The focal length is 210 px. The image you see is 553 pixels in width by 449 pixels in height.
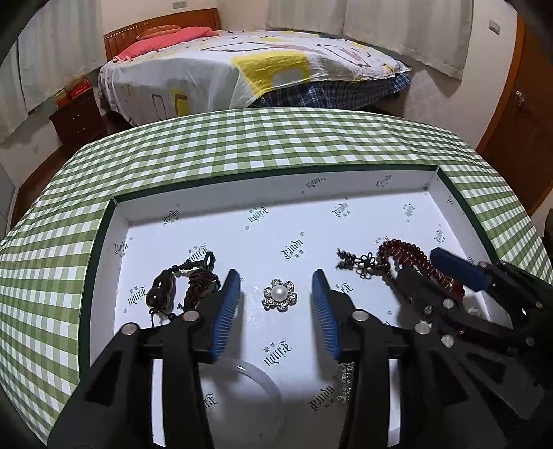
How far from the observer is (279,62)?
0.362m

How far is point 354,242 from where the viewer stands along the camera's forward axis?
161 mm

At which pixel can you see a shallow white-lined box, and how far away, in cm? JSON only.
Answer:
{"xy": [242, 204], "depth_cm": 17.6}

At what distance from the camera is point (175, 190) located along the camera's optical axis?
15.3 centimetres

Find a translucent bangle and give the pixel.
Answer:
(263,383)

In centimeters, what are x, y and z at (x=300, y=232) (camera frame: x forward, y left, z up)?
(16.6, -1.9, -0.7)

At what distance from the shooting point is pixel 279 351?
113mm

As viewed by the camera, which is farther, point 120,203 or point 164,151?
point 164,151

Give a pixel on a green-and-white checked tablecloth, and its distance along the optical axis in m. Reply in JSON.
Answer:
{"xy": [263, 138], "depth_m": 0.278}

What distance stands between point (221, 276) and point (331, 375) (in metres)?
0.100

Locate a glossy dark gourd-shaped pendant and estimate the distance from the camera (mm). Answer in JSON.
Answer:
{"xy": [161, 294], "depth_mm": 119}

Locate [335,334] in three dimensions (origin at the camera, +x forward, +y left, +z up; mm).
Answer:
(72, -23, -43)

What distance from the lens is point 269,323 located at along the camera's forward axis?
0.407 feet

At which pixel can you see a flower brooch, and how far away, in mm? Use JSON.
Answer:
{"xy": [279, 294], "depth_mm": 135}

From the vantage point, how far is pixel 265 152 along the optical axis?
0.249 metres

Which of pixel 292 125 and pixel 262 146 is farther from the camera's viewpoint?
pixel 292 125

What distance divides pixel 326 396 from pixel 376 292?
81mm

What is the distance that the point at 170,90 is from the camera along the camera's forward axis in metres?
0.464

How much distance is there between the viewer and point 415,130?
34.7cm

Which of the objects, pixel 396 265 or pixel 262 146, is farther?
pixel 262 146

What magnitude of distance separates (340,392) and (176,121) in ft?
1.413

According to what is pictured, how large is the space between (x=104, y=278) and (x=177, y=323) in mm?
99

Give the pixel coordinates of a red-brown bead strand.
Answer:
(408, 256)
